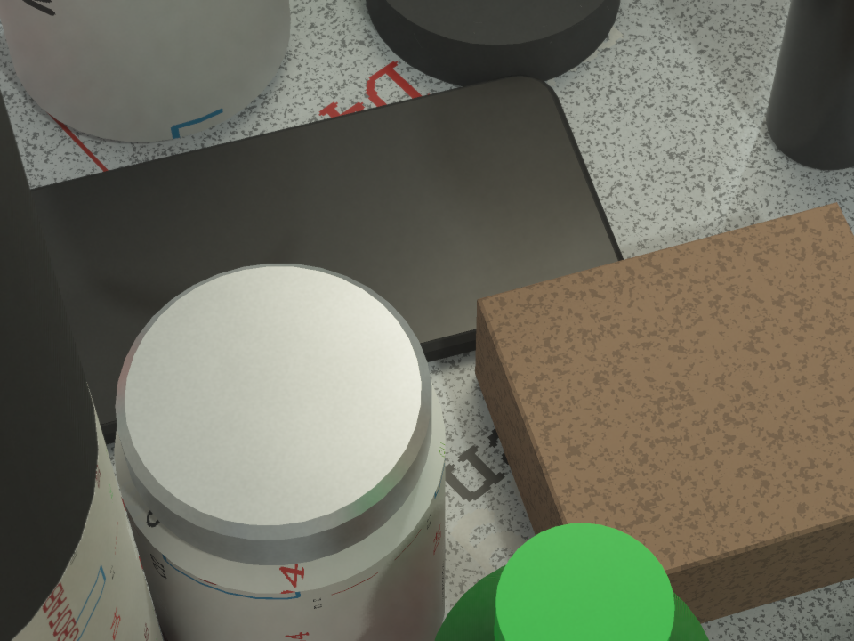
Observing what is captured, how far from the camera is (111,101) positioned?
0.53 metres

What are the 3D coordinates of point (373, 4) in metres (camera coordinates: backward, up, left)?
(-0.565, 0.085, 0.014)

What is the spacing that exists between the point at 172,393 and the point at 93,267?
13.4 cm

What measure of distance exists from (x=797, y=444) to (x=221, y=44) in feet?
0.57

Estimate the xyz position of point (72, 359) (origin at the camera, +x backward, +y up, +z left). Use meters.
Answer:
(-0.309, -0.006, 0.052)

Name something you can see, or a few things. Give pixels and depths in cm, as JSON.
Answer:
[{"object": "jar", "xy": [284, 462], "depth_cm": 38.9}]

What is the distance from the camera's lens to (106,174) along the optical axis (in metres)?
0.54

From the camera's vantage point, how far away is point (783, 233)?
19.43 inches

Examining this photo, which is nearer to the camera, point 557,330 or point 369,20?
point 557,330

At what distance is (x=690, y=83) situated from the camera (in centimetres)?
56.2

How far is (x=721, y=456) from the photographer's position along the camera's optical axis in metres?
0.46

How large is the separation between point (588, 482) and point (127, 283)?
133 millimetres

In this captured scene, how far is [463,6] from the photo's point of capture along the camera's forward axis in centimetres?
55.2

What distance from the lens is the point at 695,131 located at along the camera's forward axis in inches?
21.80

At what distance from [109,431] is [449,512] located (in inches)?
3.27

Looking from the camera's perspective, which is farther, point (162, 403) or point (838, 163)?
point (838, 163)

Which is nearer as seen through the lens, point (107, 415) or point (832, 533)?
point (832, 533)

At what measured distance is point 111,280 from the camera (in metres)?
0.52
